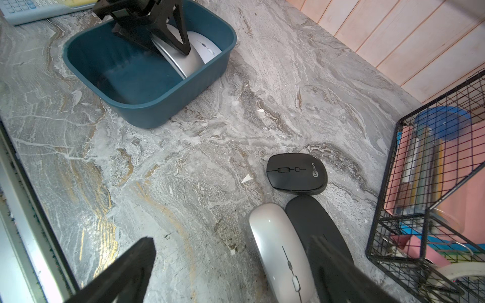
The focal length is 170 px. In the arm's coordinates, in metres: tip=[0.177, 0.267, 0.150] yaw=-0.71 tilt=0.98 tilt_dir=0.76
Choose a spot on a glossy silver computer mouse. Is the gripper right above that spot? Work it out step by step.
Glossy silver computer mouse: at (282, 254)
Going straight down, the gripper lands at: (216, 248)
Error right in the picture ≈ 0.077 m
Error up in the picture ≈ -0.005 m
Picture right, in the arm's axes = (cos(yaw), sin(yaw)) = (cos(-0.71), sin(-0.71)) = (0.758, -0.652)
Picture up, in the arm's axes = (-sin(yaw), cos(yaw)) = (0.652, 0.758)
Move = error right × picture right + error up × picture up = 0.077 × (0.758, -0.652) + (-0.005) × (0.652, 0.758) = (0.055, -0.054) m
Target = tip + move = (0.177, 0.267) + (0.055, -0.054) = (0.232, 0.213) m
Length of the move = √(0.055² + (-0.054)²) = 0.077 m
Lined up (within 0.02 m)? 0.077 ≥ 0.02, so no
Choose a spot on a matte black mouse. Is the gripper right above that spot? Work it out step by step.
Matte black mouse: at (310, 219)
Going straight down, the gripper lands at: (216, 248)
Error right in the picture ≈ 0.126 m
Error up in the picture ≈ 0.034 m
Picture right, in the arm's axes = (cos(yaw), sin(yaw)) = (cos(-0.71), sin(-0.71)) = (0.758, -0.652)
Picture up, in the arm's axes = (-sin(yaw), cos(yaw)) = (0.652, 0.758)
Move = error right × picture right + error up × picture up = 0.126 × (0.758, -0.652) + 0.034 × (0.652, 0.758) = (0.118, -0.056) m
Target = tip + move = (0.177, 0.267) + (0.118, -0.056) = (0.295, 0.211) m
Length of the move = √(0.118² + (-0.056)²) = 0.131 m
Lined up (within 0.02 m)? 0.131 ≥ 0.02, so no
